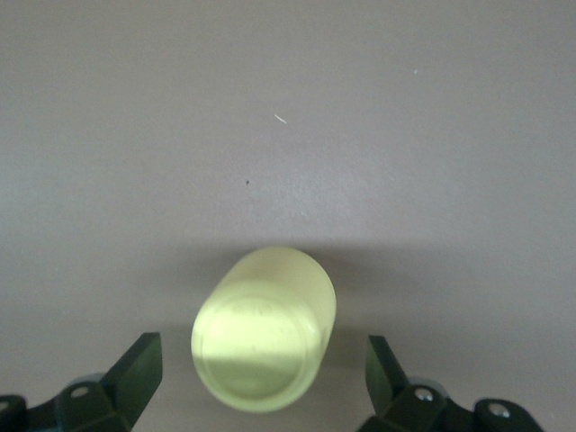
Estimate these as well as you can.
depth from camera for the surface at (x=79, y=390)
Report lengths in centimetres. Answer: I'd say 10.8 centimetres.
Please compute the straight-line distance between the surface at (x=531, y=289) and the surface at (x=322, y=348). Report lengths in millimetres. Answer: Estimated: 153 millimetres.
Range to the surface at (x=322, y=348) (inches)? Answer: Looks like 5.8 inches.
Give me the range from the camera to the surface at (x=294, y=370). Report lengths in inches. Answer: About 5.6 inches.
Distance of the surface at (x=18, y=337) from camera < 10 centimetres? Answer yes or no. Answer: No
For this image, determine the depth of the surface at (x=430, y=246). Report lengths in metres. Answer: Around 0.221 metres.
